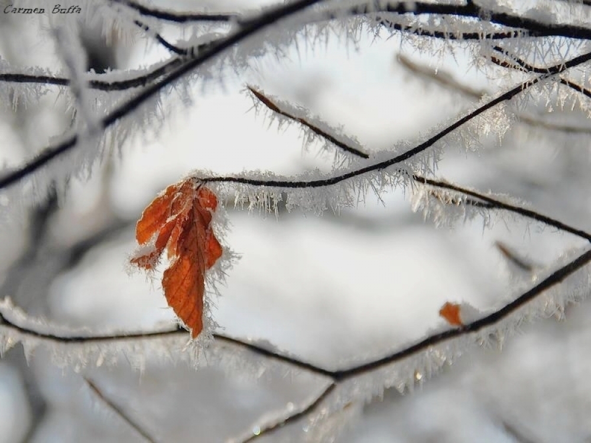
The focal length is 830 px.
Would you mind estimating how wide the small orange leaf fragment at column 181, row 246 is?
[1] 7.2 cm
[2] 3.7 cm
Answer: [2] 3.7 cm
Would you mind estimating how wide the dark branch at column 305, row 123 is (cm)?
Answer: 0.2 cm.
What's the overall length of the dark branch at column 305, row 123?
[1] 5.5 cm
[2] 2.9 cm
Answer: [1] 5.5 cm
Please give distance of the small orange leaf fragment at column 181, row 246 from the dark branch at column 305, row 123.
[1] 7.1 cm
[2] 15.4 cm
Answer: [1] 7.1 cm
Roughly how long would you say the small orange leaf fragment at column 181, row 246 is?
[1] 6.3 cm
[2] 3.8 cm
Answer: [1] 6.3 cm
